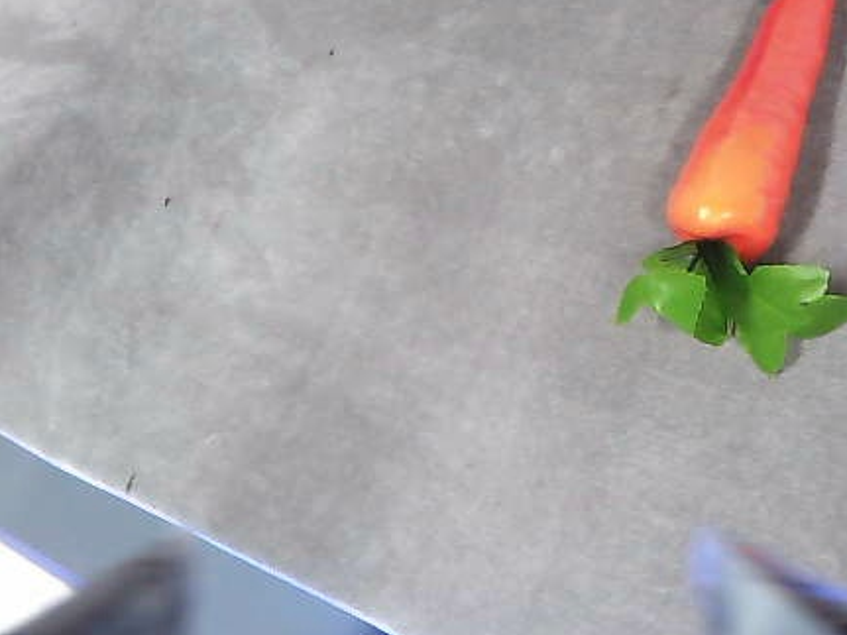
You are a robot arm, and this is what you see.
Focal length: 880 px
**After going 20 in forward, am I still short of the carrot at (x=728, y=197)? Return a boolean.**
False

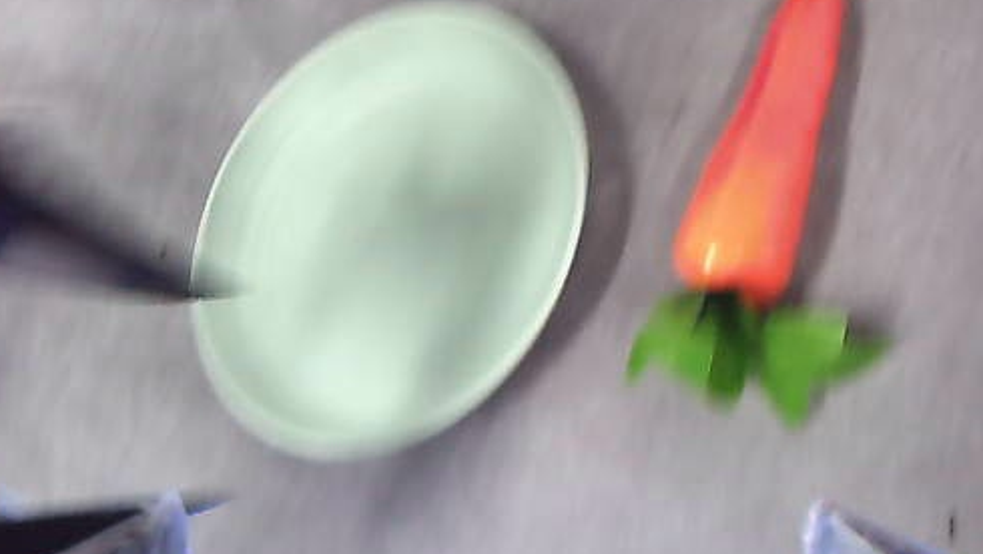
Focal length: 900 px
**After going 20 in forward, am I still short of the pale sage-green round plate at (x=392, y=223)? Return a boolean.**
False

